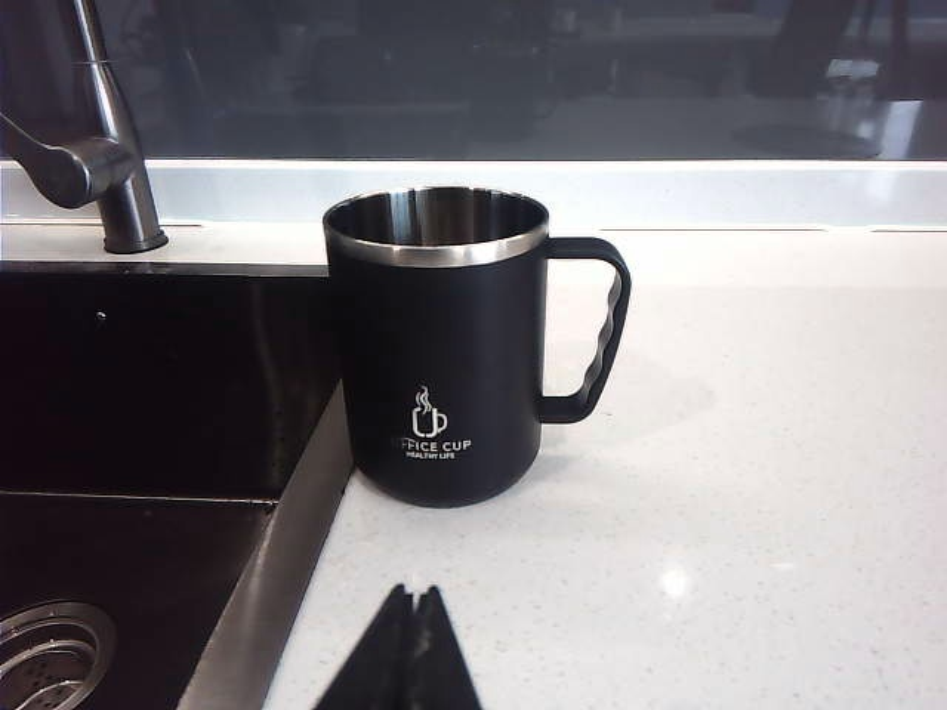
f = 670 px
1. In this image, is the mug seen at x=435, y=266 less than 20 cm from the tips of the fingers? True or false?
True
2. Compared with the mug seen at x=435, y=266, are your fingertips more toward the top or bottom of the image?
Bottom
